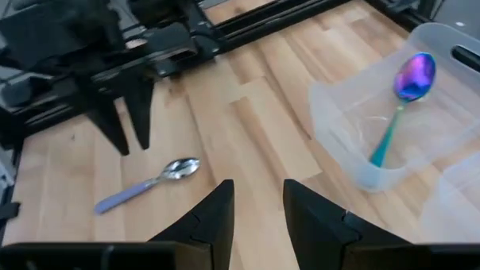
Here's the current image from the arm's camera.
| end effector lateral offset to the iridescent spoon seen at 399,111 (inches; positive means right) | +8 |
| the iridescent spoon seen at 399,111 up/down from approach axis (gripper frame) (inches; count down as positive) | +1 |
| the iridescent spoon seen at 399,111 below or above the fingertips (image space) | above |
